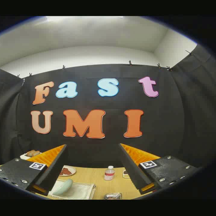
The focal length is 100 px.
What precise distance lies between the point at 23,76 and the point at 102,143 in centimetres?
167.4

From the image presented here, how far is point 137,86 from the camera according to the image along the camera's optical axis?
815 mm

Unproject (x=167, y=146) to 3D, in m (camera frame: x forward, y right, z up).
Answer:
(0.706, 0.559, -0.381)

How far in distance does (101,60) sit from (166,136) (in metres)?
1.340

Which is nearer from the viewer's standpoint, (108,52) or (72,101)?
(72,101)

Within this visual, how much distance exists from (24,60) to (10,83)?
1.047 m

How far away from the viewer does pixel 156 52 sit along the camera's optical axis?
1.443 meters

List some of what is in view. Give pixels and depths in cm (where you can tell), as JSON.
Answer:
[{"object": "small clear bottle", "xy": [109, 173]}, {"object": "wooden table", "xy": [90, 177], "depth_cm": 52.2}]

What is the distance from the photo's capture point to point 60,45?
121.3cm

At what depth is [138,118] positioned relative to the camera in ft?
2.491

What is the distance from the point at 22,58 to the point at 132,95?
2.183 metres

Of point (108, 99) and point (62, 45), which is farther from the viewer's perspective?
point (62, 45)

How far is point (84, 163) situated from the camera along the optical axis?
677mm

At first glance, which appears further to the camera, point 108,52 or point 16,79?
point 108,52

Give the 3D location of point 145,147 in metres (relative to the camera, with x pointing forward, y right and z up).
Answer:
(0.714, 0.322, -0.358)

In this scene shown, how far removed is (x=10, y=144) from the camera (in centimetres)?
56.8

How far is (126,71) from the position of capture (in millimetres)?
841

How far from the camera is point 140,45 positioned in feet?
4.582
